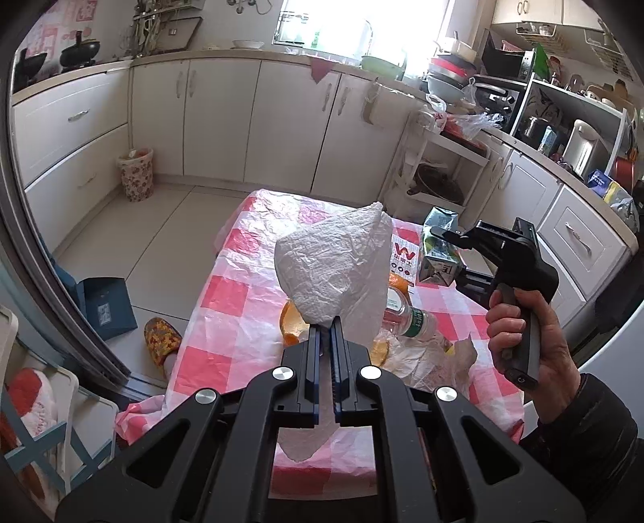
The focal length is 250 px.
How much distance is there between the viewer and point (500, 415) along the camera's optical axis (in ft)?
0.77

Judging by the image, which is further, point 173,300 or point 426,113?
point 426,113

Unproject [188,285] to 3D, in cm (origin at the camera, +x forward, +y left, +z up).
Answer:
(80.7, 47.9, -8.6)

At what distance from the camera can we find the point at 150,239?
90.2 centimetres

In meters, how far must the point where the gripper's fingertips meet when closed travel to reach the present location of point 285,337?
0.13

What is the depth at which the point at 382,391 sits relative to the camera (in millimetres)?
65

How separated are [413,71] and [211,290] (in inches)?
68.18

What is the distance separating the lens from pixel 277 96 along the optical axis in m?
0.95

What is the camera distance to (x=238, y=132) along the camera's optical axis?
3.481 feet

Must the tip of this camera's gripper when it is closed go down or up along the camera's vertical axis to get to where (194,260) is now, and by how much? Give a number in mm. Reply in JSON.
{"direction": "up", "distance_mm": 41}

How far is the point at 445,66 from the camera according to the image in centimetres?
95.4

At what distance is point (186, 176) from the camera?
1203 millimetres

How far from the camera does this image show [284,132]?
3.533ft

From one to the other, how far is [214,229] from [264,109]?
0.61 metres

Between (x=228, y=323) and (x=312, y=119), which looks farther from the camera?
(x=312, y=119)

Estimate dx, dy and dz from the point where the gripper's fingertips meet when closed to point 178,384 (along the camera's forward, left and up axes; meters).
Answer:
(0.072, 0.146, -0.092)

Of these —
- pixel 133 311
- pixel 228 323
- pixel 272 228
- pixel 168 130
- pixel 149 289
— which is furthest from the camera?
pixel 168 130

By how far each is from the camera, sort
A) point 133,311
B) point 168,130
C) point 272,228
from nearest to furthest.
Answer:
point 272,228 → point 133,311 → point 168,130

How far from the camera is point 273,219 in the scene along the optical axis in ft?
1.49

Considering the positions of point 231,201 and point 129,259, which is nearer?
point 129,259

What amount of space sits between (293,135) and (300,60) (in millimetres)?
385

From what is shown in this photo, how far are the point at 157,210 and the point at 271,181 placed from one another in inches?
24.73

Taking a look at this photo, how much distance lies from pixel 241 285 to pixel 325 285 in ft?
0.77

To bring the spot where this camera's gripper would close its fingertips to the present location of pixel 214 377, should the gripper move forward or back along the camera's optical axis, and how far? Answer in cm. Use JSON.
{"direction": "forward", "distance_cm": 9.3}

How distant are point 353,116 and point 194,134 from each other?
0.81 meters

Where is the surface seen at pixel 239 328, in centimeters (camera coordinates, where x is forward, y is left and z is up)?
(27.8, 9.7, -8.0)

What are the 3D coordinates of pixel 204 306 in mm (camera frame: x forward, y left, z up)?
(284, 146, -56)
